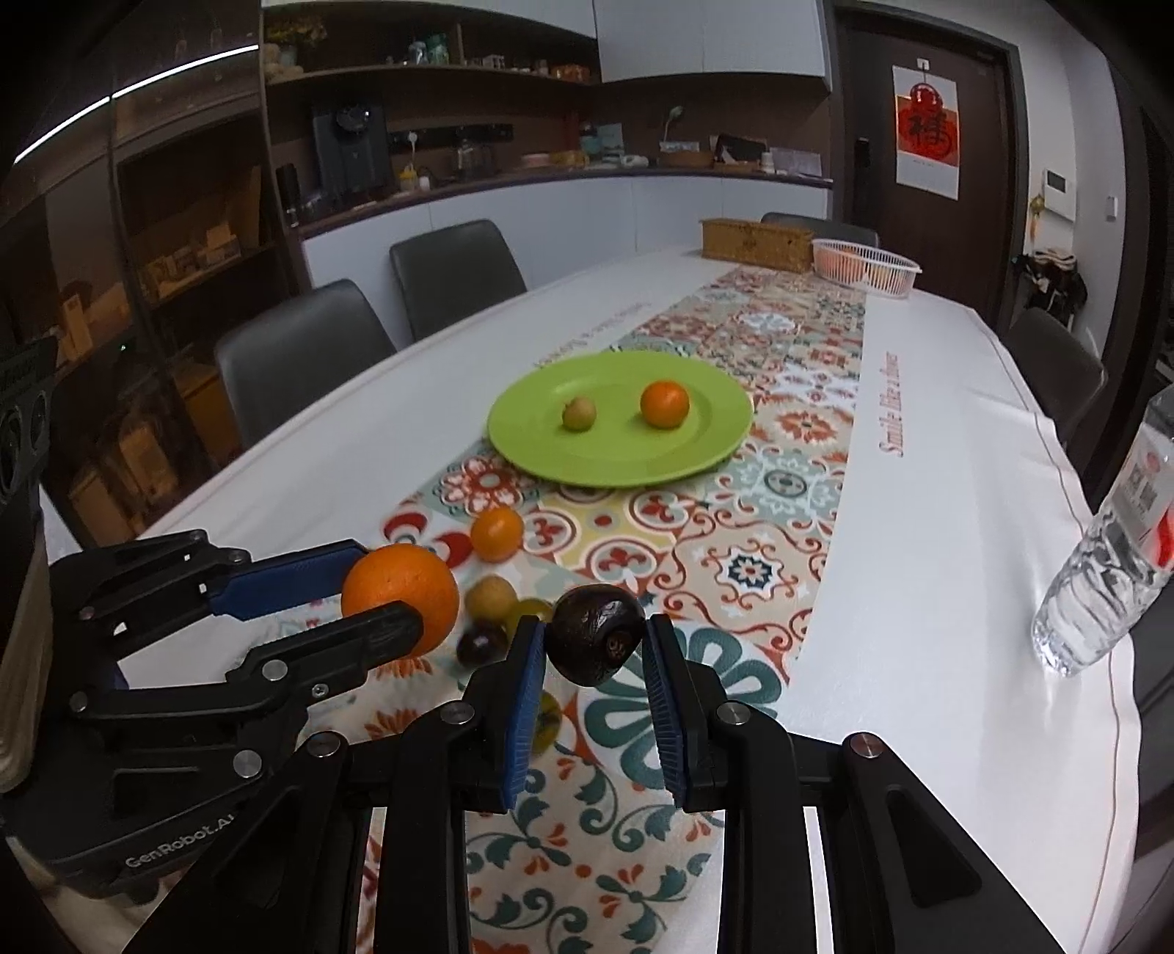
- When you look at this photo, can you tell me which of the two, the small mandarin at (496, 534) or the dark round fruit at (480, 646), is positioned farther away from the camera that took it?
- the small mandarin
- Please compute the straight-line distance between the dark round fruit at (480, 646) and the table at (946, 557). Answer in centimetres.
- 29.8 centimetres
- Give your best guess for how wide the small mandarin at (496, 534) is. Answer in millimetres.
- 32 millimetres
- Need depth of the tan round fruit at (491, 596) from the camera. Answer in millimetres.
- 223 millimetres
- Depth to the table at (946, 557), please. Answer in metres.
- 0.238 metres
